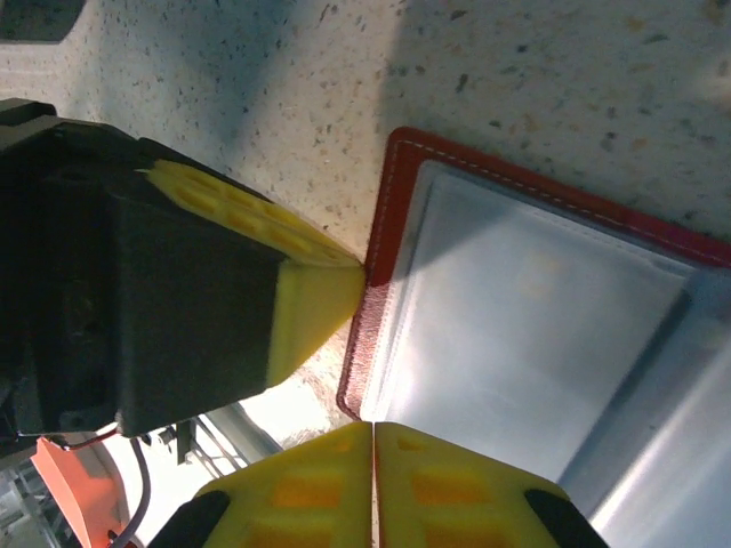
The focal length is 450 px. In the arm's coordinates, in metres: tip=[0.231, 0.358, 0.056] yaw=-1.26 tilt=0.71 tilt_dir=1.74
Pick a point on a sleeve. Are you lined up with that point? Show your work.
Sleeve: at (514, 331)
Going straight down, the gripper lands at: (463, 369)
Offset right in the image ≈ 0.013 m
Offset up in the image ≈ 0.016 m
Image right, in the arm's axes = (cos(yaw), sin(yaw)) = (cos(-1.26), sin(-1.26)) = (0.306, -0.952)
Image up, in the arm's axes = (-sin(yaw), cos(yaw)) = (0.952, 0.306)
Move = offset right * image right + offset up * image up = 0.013 * (0.306, -0.952) + 0.016 * (0.952, 0.306) = (0.019, -0.007) m
Target = tip + move = (0.231, 0.358) + (0.019, -0.007) = (0.250, 0.351) m
Distance to move = sqrt(0.019^2 + (-0.007)^2) = 0.02025 m
Lined up (within 0.02 m)? 0.02025 >= 0.02, so no
